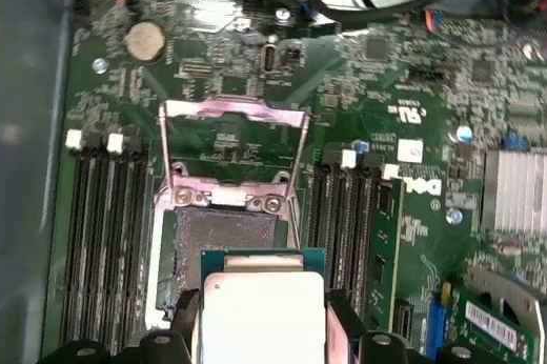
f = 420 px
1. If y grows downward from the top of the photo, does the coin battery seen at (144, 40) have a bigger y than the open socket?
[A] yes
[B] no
[B] no
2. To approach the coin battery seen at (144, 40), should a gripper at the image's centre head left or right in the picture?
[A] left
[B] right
[A] left
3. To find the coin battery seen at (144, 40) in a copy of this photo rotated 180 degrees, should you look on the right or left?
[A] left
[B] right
[B] right
